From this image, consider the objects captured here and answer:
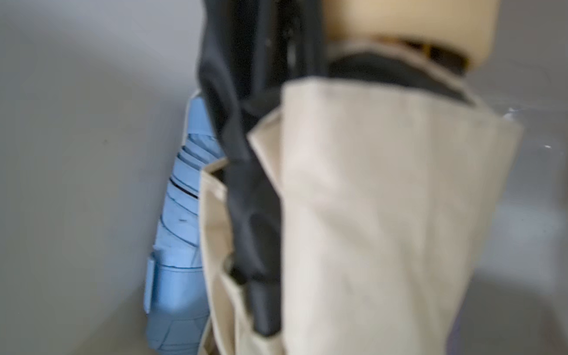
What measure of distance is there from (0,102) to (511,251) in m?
0.28

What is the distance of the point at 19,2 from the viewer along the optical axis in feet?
0.46

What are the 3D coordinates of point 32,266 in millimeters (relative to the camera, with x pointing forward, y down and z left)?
(153, 40, 116)

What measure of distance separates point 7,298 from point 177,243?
0.07m

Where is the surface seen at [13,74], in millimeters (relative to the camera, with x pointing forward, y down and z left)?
(144, -39, 112)

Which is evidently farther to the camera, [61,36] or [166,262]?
[166,262]

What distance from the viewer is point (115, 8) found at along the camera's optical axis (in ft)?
0.46

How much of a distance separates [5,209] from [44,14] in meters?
0.08

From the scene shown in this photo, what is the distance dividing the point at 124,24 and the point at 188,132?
0.07 m

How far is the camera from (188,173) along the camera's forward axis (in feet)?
0.64

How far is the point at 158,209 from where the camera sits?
0.20 m

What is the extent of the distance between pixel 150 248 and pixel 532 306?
0.816 feet

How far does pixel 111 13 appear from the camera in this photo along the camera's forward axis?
0.14 meters

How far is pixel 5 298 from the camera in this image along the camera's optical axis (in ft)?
0.47

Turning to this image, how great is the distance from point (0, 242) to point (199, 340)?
105 millimetres

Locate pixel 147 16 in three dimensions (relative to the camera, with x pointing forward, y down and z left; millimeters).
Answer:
(141, -64, 57)

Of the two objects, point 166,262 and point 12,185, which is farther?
point 166,262

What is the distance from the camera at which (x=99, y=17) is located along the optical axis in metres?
0.15

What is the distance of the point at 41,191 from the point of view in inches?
6.09

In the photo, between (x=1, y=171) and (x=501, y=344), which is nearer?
(x=1, y=171)

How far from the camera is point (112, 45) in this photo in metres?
0.16
